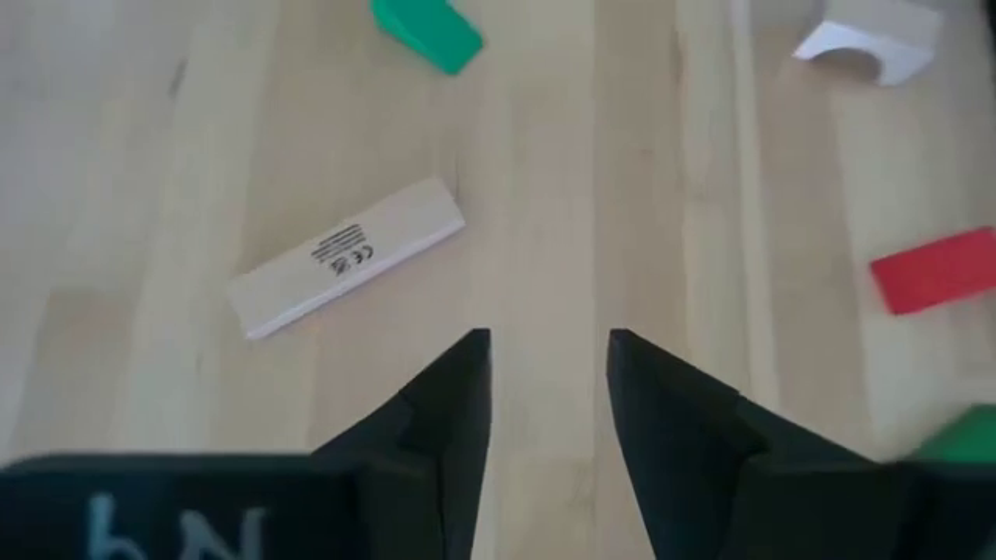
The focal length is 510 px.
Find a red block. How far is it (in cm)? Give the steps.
Position in the image: (939, 273)
Opposite edges: (931, 243), (948, 301)
Size in the image = √((948 - 931)² + (301 - 243)²) = 60 px
Physical size ≈ 3.1 cm
Depth = focal length × physical size / size in the image = 510 × 3.1 / 60 = 26.4 cm
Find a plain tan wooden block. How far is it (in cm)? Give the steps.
Position in the image: (274, 294)
Opposite edges: (238, 313), (453, 199)
Size in the image = √((453 - 238)² + (313 - 199)²) = 243 px
Physical size ≈ 12.0 cm
Depth = focal length × physical size / size in the image = 510 × 12.0 / 243 = 25.2 cm
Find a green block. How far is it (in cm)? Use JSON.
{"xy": [424, 28], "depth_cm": 28.5}
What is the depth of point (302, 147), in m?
0.28
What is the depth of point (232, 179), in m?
0.28
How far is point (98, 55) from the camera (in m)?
0.29
